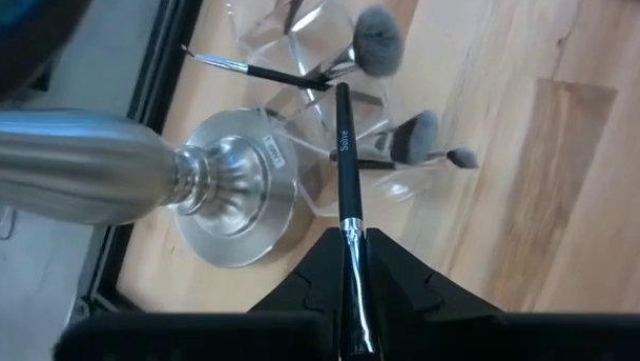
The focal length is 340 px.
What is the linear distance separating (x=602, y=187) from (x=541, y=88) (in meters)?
0.067

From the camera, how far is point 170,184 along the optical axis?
0.201 meters

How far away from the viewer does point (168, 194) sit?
20.1cm

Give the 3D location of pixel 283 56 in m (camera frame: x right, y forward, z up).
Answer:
(-0.031, 0.293, 0.106)

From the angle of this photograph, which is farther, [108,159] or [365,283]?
[108,159]

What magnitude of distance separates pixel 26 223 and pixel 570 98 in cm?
298.9

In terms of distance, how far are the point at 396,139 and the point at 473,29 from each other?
0.141 metres

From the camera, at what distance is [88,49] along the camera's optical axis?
85.30 inches

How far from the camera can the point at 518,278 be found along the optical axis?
20.0cm

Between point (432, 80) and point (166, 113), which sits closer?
point (432, 80)

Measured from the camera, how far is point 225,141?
0.853 ft

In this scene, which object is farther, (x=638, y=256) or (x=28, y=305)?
(x=28, y=305)

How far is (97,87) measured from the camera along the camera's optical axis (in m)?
2.083

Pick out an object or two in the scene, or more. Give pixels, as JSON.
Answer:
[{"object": "clear container", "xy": [301, 24]}, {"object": "black brush", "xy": [343, 141]}]

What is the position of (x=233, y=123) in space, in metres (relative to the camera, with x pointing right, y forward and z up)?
(-0.067, 0.268, 0.044)

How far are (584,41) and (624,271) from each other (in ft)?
0.434

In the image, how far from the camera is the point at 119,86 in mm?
1982

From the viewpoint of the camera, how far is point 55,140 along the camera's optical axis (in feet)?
0.497
